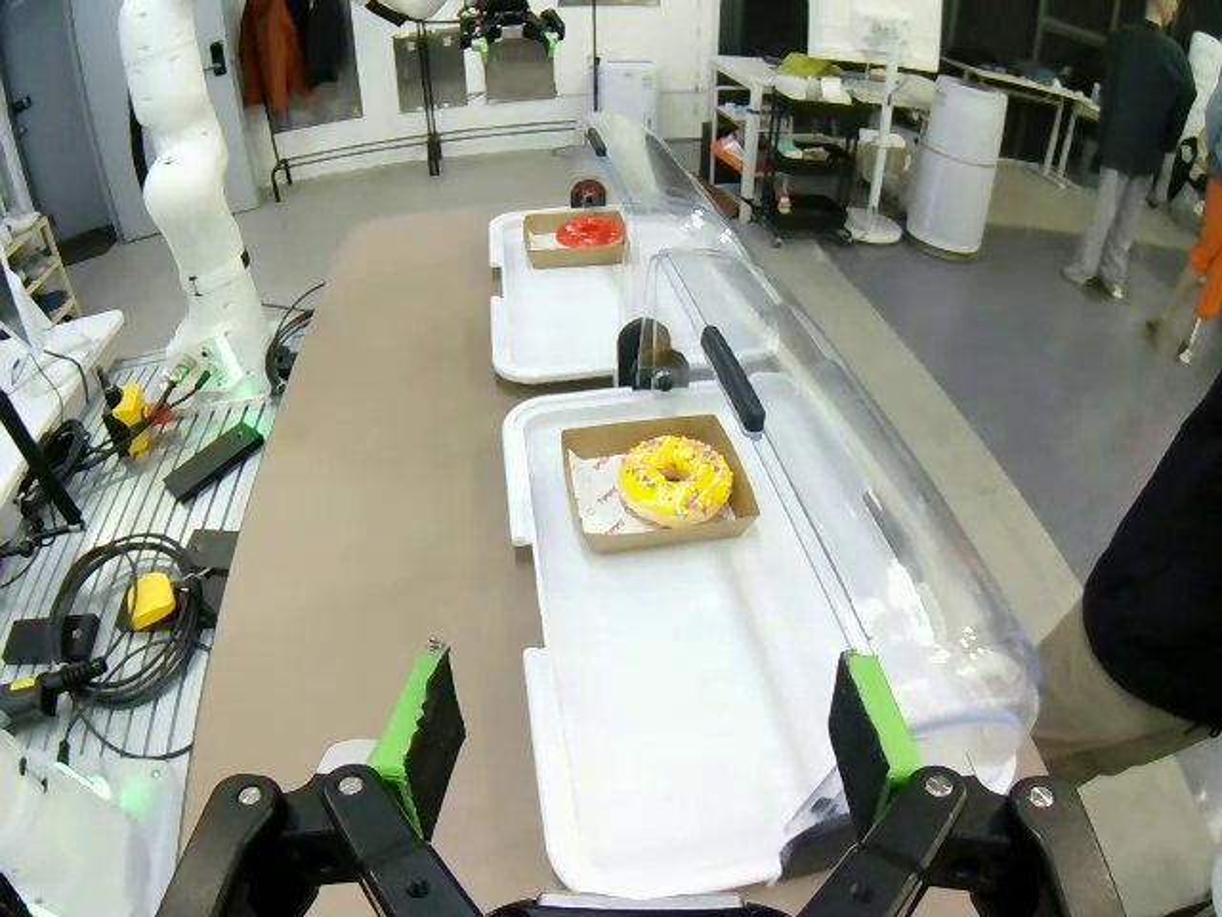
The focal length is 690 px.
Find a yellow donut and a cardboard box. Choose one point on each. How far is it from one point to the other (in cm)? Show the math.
Yellow donut: at (676, 482), depth ≈ 57.0 cm
Cardboard box: at (613, 438), depth ≈ 61.6 cm
Difference across the image ≈ 6.5 cm
Depth difference = 61.6 - 57.0 = 4.6 cm
Straight-line distance = √(difference across the image² + depth difference²) = √(6.5² + 4.6²) = 8.0 cm
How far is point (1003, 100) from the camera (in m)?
2.521
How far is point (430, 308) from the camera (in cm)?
84.9
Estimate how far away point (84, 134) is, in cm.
313.0
